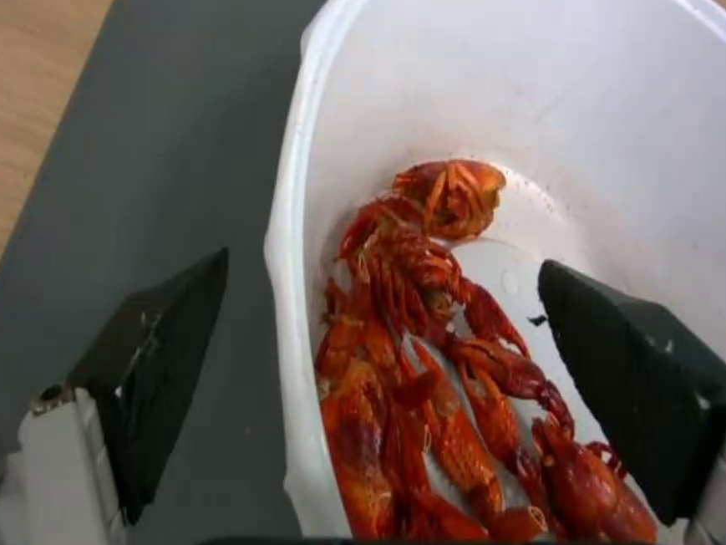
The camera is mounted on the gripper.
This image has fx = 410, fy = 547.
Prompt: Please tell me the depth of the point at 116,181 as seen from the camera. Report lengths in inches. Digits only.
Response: 7.2

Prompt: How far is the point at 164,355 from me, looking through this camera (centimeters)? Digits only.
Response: 8.9

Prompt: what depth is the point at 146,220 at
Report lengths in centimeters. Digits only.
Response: 18.1

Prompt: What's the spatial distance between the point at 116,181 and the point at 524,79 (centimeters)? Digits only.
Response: 19.2

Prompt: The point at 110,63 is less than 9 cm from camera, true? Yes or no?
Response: no

